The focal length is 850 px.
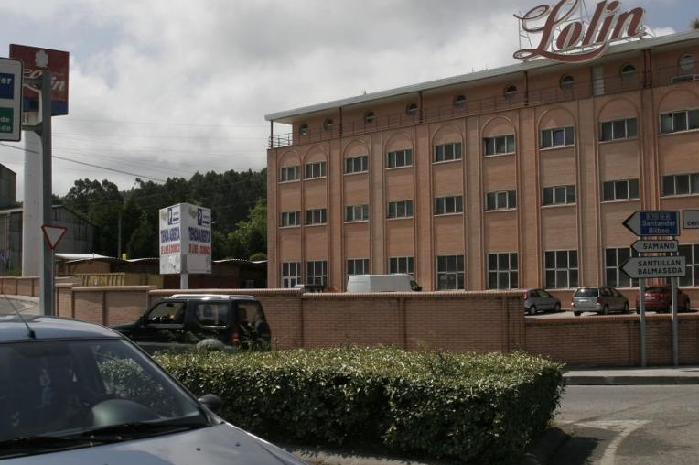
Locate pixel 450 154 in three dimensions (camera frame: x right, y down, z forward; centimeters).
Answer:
(623, -482, 5198)

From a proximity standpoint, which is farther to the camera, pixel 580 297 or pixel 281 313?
pixel 580 297

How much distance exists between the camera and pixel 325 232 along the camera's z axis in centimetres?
5799

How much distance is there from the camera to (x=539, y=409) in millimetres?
8640

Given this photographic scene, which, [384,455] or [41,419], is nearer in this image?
[41,419]

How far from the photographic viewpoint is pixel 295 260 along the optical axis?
59.8 metres

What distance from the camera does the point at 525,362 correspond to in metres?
9.16

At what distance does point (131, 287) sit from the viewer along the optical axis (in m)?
27.7

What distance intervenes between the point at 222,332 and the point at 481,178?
37.3 meters

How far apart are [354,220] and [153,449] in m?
52.5

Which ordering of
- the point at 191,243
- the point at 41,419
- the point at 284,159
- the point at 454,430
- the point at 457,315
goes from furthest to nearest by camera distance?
the point at 284,159, the point at 191,243, the point at 457,315, the point at 454,430, the point at 41,419

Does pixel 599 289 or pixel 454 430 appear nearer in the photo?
pixel 454 430

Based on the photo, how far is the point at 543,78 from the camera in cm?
5095

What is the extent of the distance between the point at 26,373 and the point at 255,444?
124 cm

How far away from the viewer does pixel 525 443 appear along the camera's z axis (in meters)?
7.96

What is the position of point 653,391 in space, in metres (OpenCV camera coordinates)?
(5.39, 2.81, 14.89)

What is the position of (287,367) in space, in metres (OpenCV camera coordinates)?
(-0.63, 1.37, 8.75)

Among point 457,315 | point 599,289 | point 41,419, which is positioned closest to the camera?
point 41,419

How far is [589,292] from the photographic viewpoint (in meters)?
38.8

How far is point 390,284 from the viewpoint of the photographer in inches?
1645

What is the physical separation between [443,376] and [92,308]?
23.1 metres

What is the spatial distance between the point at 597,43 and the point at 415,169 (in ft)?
44.0

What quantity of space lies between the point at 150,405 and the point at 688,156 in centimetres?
4256
